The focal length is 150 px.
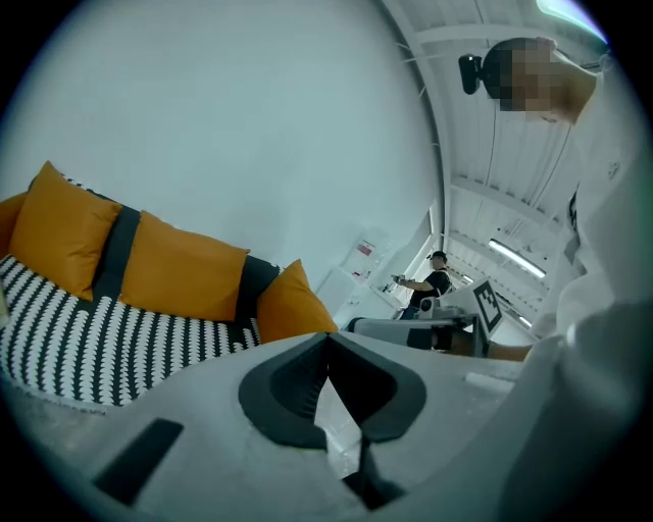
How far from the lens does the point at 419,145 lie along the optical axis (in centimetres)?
130.6

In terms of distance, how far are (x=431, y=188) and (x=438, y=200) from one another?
1.805 feet

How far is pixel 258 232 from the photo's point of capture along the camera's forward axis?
83.8cm

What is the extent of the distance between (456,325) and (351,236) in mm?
1235

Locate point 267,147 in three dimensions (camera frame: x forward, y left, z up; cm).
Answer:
(64.5, 29.3, 55.4)

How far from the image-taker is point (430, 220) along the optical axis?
9.331 ft

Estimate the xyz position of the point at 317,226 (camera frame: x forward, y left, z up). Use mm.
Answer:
(1071, 60, 219)

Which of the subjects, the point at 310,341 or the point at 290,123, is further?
the point at 290,123

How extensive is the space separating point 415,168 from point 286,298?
1.85m

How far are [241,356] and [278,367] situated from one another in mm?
24

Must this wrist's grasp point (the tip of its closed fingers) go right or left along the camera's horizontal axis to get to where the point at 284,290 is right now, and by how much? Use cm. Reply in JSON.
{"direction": "left", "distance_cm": 22.0}

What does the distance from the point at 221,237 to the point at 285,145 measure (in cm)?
58.9

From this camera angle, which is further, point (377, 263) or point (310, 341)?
point (377, 263)

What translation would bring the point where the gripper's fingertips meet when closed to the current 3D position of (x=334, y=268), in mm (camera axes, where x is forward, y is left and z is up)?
(1260, -62, -45)

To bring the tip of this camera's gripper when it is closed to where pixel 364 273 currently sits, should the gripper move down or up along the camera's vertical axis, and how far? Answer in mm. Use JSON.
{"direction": "down", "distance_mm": 76}

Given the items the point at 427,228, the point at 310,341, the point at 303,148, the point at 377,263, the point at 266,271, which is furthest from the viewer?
the point at 427,228

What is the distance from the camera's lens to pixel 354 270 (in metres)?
1.29

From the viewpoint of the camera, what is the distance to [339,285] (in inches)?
50.44

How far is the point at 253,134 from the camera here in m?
0.57

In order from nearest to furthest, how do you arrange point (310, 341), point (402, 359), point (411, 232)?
1. point (402, 359)
2. point (310, 341)
3. point (411, 232)

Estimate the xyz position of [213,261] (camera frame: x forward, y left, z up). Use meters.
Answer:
(0.578, 0.486, -0.017)

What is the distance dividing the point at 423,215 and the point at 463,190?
714 millimetres

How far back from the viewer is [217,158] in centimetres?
54.0

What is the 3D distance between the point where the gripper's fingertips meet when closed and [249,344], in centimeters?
72.7

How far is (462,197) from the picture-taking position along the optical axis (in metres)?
2.00

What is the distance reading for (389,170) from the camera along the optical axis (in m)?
1.22
